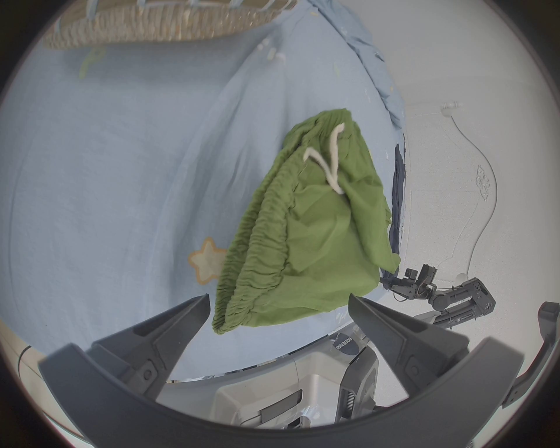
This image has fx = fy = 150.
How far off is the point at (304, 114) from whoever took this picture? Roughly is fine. 7 in
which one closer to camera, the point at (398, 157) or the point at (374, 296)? The point at (374, 296)
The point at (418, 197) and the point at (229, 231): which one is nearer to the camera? The point at (229, 231)
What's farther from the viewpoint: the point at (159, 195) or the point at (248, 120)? The point at (248, 120)
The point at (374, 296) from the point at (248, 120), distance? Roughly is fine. 26 in
